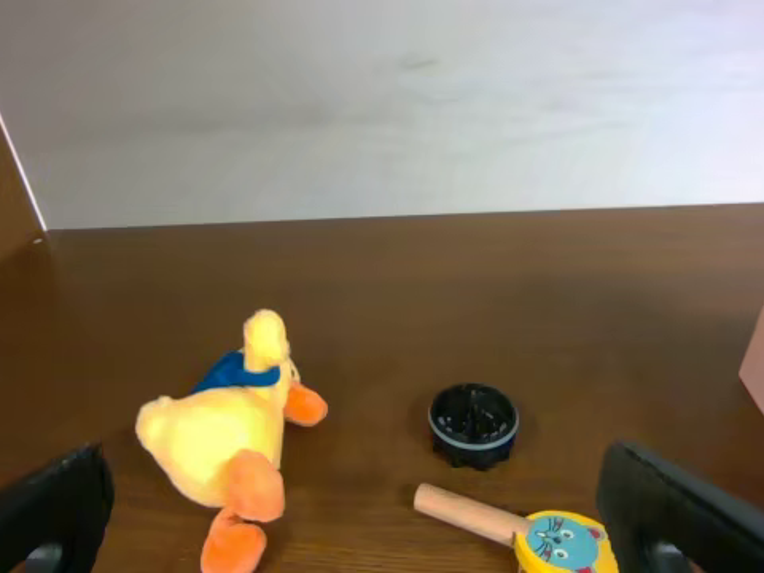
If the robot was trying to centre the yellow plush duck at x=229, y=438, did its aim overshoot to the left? No
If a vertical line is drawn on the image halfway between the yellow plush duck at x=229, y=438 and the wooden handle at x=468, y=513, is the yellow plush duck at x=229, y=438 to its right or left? Left
